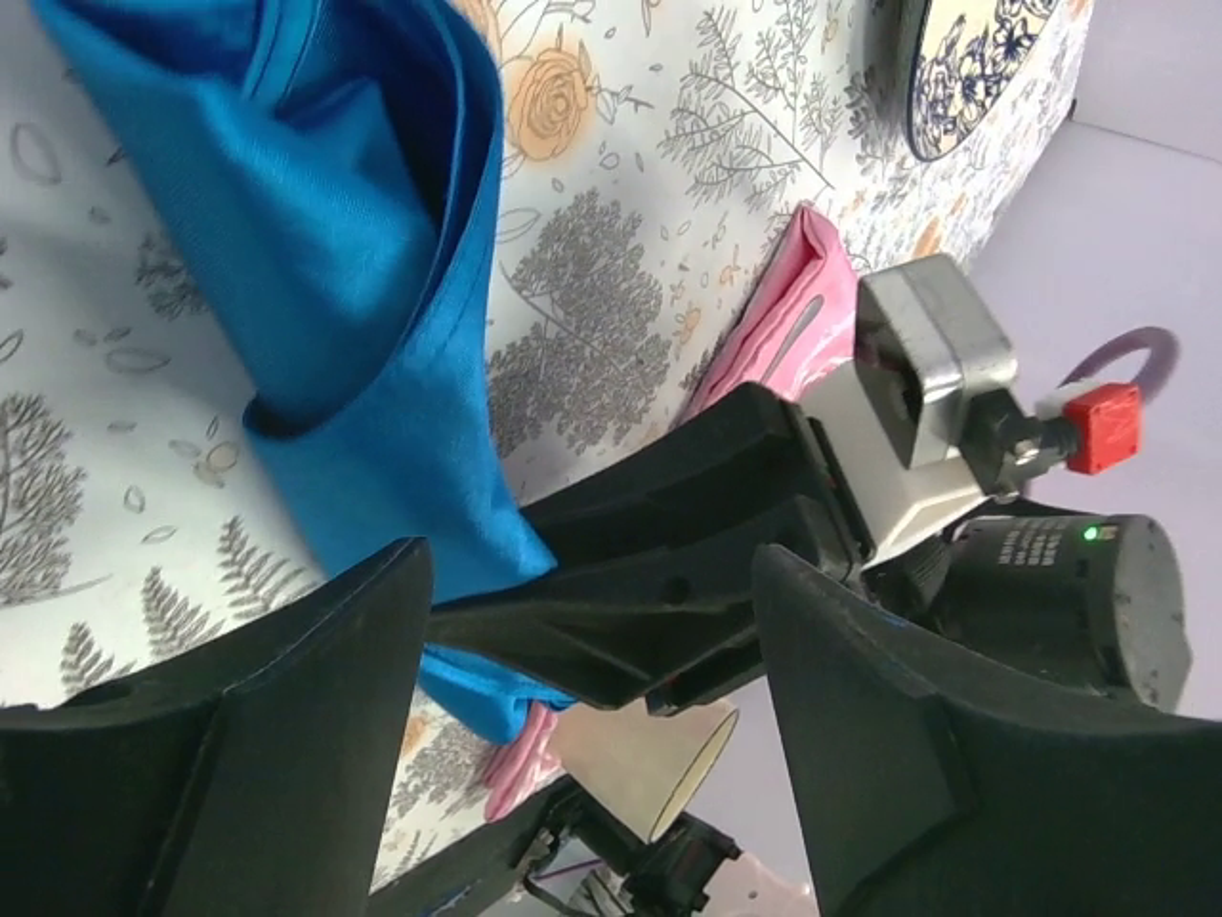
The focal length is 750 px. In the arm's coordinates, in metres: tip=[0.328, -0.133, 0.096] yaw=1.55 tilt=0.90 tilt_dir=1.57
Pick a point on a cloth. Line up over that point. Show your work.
Cloth: at (312, 142)
Going straight down, the gripper lands at: (461, 470)
Error right in the picture ≈ 0.002 m
Error up in the picture ≈ 0.065 m
Picture right, in the arm's axes = (cos(yaw), sin(yaw)) = (cos(1.55), sin(1.55)) = (0.021, 1.000)
Picture up, in the arm's axes = (-sin(yaw), cos(yaw)) = (-1.000, 0.021)
Move = error right * picture right + error up * picture up = 0.002 * (0.021, 1.000) + 0.065 * (-1.000, 0.021) = (-0.065, 0.003) m
Goal = tip + move = (0.328, -0.133) + (-0.065, 0.003) = (0.263, -0.130) m
Length of the move = sqrt((-0.065)^2 + 0.003^2) = 0.065 m
Lined up before moving (within 0.02 m)? 0.065 >= 0.02, so no
